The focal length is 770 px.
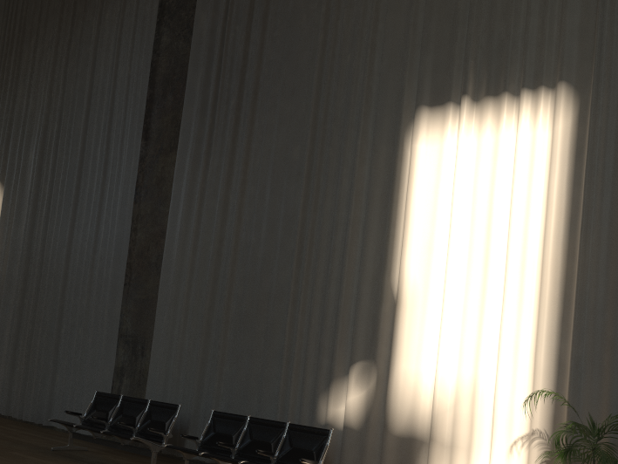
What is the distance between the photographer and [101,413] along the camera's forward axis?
33.0ft

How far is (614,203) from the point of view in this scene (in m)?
7.16

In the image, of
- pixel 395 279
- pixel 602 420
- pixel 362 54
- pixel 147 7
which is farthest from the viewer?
pixel 147 7

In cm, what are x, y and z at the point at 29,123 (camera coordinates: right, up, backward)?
(-525, 202, -1450)

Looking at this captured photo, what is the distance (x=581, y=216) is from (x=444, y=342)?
5.94 feet

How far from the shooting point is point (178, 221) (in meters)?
11.1

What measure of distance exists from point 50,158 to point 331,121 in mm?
6490

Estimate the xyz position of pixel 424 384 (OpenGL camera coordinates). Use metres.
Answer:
(1.22, -1.59, -7.95)

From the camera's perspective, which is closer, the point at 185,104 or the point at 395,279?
the point at 395,279

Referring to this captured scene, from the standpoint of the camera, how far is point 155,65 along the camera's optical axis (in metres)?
12.5

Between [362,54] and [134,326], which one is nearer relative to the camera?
[362,54]

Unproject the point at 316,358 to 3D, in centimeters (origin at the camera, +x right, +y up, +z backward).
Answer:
(9, -150, -898)

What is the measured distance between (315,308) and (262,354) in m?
1.01

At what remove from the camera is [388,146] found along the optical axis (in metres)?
8.97

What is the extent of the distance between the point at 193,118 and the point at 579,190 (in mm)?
5936

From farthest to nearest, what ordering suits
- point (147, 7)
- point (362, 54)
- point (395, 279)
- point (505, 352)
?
point (147, 7), point (362, 54), point (395, 279), point (505, 352)

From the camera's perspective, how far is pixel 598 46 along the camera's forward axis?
7537mm

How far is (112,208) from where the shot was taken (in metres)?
12.2

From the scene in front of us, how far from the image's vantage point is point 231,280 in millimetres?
10123

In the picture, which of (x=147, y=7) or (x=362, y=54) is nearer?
(x=362, y=54)

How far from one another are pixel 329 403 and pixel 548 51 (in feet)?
14.3

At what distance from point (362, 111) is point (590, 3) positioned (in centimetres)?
267

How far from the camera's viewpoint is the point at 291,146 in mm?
9948
